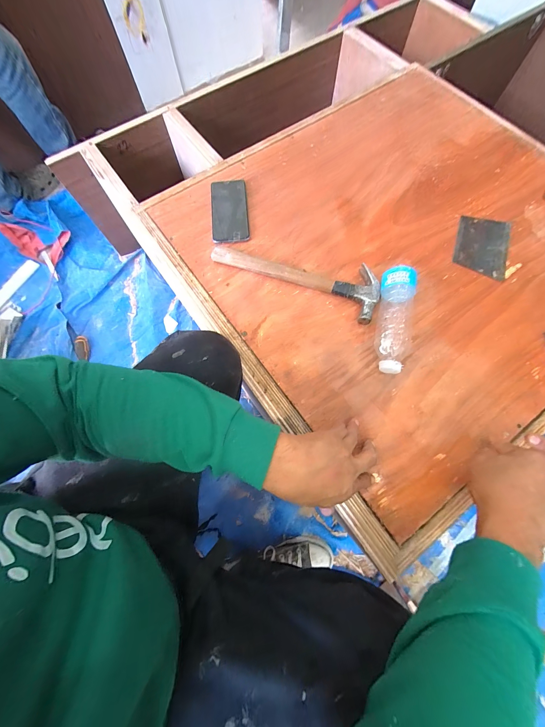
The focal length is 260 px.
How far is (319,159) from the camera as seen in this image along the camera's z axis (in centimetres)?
57.2

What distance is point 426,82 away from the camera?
64.3 cm

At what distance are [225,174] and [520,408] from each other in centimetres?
70.0

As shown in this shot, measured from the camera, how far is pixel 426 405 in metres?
0.417

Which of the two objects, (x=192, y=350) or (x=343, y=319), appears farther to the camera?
(x=343, y=319)

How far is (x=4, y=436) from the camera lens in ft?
0.717

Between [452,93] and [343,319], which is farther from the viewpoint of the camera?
[452,93]

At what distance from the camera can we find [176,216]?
53.9cm

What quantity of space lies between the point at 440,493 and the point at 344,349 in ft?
0.832

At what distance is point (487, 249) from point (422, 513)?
49.8 cm

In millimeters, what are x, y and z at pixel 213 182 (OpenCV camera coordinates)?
(-124, -380, 550)

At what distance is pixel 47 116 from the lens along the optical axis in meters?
0.805

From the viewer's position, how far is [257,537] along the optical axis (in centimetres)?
64.5

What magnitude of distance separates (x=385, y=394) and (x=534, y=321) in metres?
0.305

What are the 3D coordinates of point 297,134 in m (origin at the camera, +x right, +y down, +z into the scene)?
(0.058, -0.534, 0.609)

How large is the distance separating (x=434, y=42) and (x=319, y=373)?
1.208 m

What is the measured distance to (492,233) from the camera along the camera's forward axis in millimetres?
520

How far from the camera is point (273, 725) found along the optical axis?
0.253m

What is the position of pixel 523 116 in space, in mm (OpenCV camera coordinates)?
(1035, -1020, 1079)

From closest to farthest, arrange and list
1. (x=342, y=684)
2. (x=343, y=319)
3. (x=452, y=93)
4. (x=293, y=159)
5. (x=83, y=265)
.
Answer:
(x=342, y=684) → (x=343, y=319) → (x=293, y=159) → (x=452, y=93) → (x=83, y=265)

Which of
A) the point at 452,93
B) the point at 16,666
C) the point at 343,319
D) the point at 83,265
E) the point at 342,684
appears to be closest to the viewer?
the point at 16,666

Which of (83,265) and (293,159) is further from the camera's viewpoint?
(83,265)

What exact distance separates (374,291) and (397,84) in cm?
60.7
